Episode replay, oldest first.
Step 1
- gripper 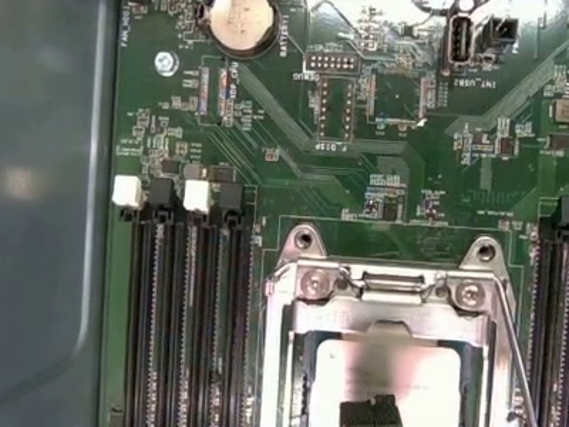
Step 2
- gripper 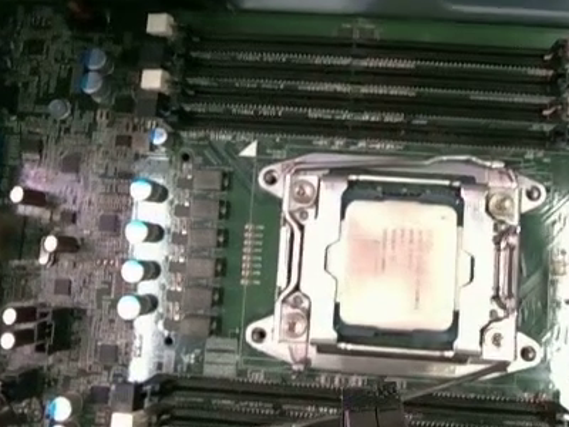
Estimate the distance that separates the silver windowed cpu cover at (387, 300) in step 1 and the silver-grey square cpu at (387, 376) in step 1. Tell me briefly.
Around 2.2 centimetres, point to point.
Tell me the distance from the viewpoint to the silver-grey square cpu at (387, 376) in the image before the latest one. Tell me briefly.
Depth: 16.6 centimetres.
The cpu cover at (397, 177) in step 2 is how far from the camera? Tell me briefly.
Roughly 19.7 centimetres.
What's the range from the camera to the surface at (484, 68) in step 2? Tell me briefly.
Looks like 19.9 centimetres.
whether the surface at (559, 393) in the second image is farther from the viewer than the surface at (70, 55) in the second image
No
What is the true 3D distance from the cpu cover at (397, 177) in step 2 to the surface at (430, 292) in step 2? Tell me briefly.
Straight line: 4.2 centimetres.
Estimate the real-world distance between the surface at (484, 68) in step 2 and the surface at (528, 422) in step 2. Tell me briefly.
approx 12.4 centimetres
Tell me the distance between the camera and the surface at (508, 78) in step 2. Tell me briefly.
Roughly 19.5 centimetres from the viewpoint.
